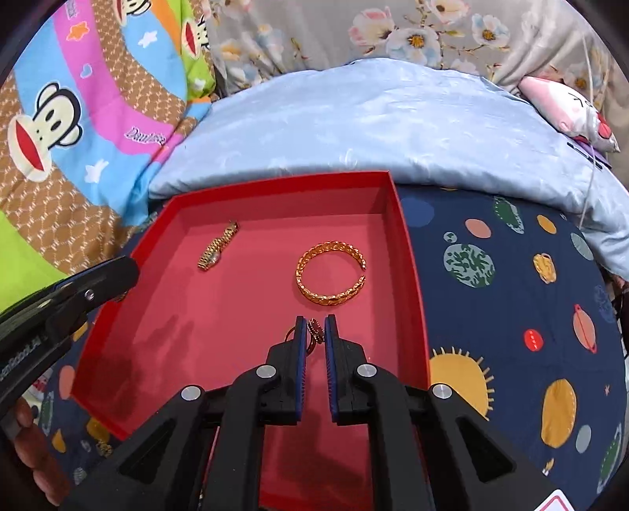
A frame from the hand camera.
From the camera, how far is the spot at pixel 211,199? Tell me briefly. Answer: Approximately 245 millimeters.
The spot at pixel 475,432 is how far from the camera? Tell me briefly. Answer: Looks like 48 millimeters.
What's the depth to the spot at pixel 362,356? Tell me briefly. Answer: Depth: 91 millimeters.
In this image, is the spot at pixel 195,302 over 400 millimeters away from the camera? Answer yes or no. Answer: no
Depth-wise, the spot at pixel 506,245 or the spot at pixel 440,92: which comes first? Tell me briefly. Answer: The spot at pixel 506,245, it seems.
Please estimate how far the spot at pixel 195,302 lies from the spot at pixel 389,331. Tell me briefly. Answer: About 166 millimeters, straight-line.
How far is the spot at pixel 389,331 from me, looking through this camera? Tell me briefly. Answer: The depth is 159 millimeters.
